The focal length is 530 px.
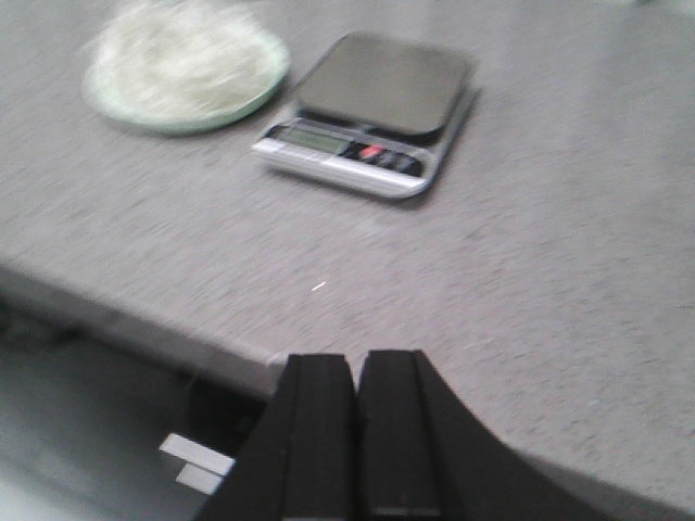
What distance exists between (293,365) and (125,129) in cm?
45.0

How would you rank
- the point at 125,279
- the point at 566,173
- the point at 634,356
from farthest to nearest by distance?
the point at 566,173 > the point at 125,279 > the point at 634,356

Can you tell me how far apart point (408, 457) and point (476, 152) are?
423 millimetres

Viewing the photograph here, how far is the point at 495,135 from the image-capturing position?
491mm

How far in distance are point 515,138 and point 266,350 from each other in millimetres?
304

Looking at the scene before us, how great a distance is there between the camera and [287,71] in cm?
56.8

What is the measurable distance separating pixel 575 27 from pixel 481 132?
270 mm

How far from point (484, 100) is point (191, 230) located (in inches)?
12.45

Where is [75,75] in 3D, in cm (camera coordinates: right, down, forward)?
(-27.6, -17.7, 55.5)

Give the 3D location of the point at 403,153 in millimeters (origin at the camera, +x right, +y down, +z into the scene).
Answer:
(48, -76, 432)

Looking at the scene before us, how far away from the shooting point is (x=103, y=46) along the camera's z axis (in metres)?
0.492

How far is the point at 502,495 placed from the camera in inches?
2.64

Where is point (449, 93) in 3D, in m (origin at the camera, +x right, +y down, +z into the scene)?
(0.092, -0.135, 0.470)

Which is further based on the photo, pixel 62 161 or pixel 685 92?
pixel 685 92

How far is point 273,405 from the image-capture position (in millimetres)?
89

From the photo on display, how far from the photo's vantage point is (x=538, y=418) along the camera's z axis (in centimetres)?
29.9

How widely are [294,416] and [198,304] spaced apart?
28.1 cm

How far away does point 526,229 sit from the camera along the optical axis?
0.404 meters

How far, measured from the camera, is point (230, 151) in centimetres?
46.8

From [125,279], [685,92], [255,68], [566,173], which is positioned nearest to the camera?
[125,279]

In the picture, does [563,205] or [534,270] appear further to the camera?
[563,205]

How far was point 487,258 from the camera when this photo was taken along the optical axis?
383 mm

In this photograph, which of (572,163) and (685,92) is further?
(685,92)
